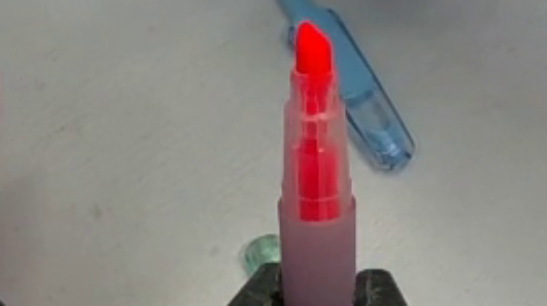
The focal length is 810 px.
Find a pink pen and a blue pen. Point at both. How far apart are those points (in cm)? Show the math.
Pink pen: at (315, 208), depth ≈ 10.9 cm
Blue pen: at (379, 132), depth ≈ 37.3 cm
Difference in the image plane ≈ 3.5 cm
Depth difference = 37.3 − 10.9 = 26.4 cm
Total distance = √(difference in the image plane² + depth difference²) = √(3.5² + 26.4²) = 26.6 cm
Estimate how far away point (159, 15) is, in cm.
38.1
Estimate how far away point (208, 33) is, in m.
0.383
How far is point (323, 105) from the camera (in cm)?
10.6
